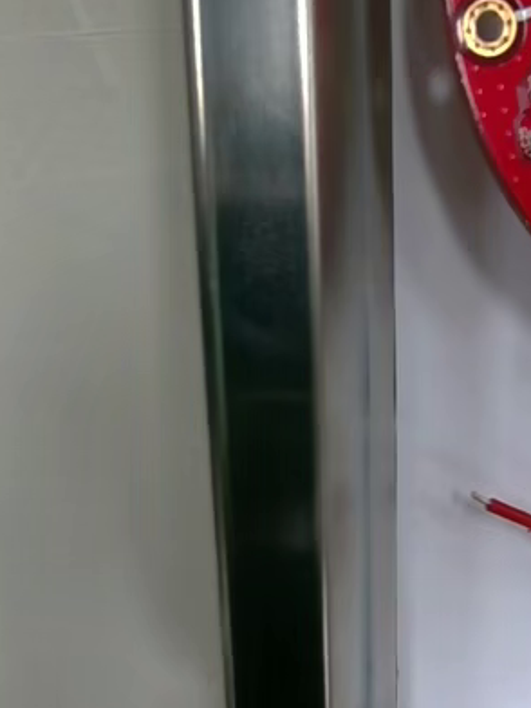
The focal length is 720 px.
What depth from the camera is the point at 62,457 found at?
11.2 cm

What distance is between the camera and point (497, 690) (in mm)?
108

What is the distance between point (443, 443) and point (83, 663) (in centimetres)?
7.0

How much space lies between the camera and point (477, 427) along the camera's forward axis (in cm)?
10.2

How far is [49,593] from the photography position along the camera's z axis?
116 mm

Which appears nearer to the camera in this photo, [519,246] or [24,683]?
[519,246]

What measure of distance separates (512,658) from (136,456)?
0.220 feet

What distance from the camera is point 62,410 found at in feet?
0.364

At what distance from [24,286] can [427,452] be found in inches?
2.53

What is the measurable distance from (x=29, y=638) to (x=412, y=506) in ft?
0.223

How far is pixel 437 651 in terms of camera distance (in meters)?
0.108

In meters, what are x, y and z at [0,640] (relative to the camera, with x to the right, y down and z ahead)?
(-0.045, 0.048, 0.119)

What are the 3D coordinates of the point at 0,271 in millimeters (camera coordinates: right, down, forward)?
(-39, -12, 109)

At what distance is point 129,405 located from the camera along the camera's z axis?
4.30 inches

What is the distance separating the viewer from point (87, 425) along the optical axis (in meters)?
0.111

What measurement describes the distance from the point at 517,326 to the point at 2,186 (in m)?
0.076

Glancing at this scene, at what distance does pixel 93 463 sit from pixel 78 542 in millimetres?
14

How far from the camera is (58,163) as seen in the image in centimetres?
10.5

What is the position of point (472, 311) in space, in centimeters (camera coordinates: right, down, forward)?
(2.9, -0.6, 10.0)
